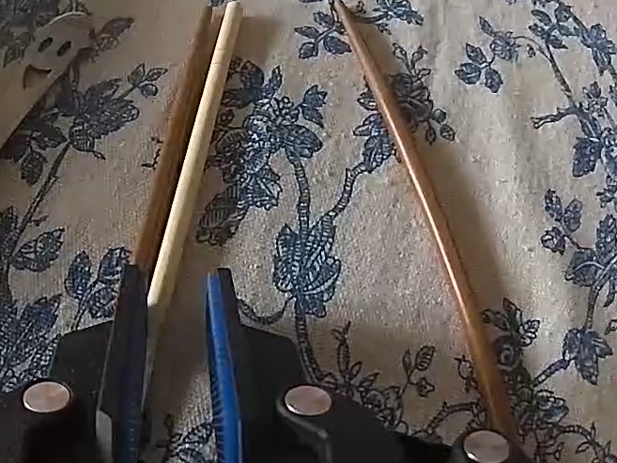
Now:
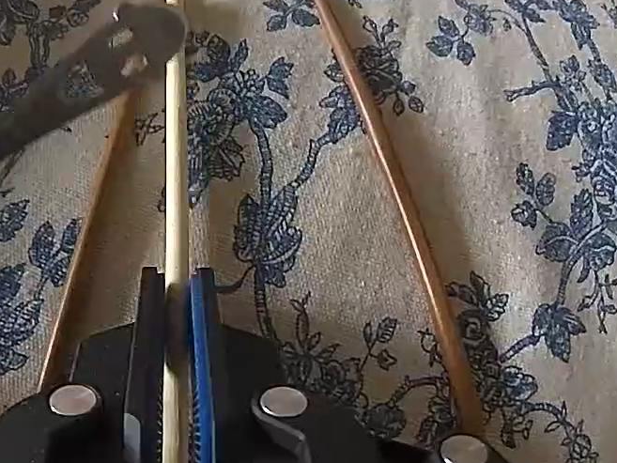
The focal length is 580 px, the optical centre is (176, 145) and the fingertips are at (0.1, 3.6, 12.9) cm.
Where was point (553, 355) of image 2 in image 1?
[582, 378]
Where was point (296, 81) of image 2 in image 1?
[330, 109]
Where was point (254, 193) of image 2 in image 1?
[292, 223]
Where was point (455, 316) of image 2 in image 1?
[490, 342]
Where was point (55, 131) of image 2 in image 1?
[89, 158]
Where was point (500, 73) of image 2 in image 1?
[526, 100]
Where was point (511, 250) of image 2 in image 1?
[541, 276]
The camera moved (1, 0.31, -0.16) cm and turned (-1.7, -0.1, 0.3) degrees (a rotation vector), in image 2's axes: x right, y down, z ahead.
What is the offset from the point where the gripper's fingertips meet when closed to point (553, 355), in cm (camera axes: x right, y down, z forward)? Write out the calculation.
Same point in image 1: (582, 378)
Lens distortion: too large to triangulate
Estimated depth: about 11.6 cm
Right of the camera: about 9.5 cm
Down from the camera: about 5.3 cm
Offset = (right, down, depth) - fingertips = (9.5, 5.3, 11.6) - (0.1, 3.6, 12.9) = (9.4, 1.7, -1.3) cm
If I closed now, would that point be between the fingertips? no
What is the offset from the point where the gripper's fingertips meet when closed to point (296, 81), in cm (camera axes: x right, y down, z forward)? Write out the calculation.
Same point in image 1: (330, 109)
Lens distortion: small
With the camera's turn undone = (330, 109) rotated by (1.7, 0.1, -0.3) degrees = (331, 91)
Parallax in x = 331 - 296 = 35 px
Pixels from centre = 331 - 176 = 155 px
Depth = (focal length * move right - pixels from centre * move ahead) / parallax = (580 * 1 - 155 * (-0.16)) / 35 = (580 - (-24.8)) / 35 = 604.8 / 35 = 17.3 cm
Right of the camera = (x - centre x) * depth / focal length = (296 - 176) * 17.3 / 580 = 3.6 cm
Down from the camera = (y - centre y) * depth / focal length = (81 - 145) * 17.3 / 580 = -1.9 cm
Offset = (right, down, depth) - fingertips = (3.6, -1.9, 17.3) - (0.1, 3.6, 12.9) = (3.5, -5.5, 4.4) cm
If I closed now, would that point be between the fingertips? no
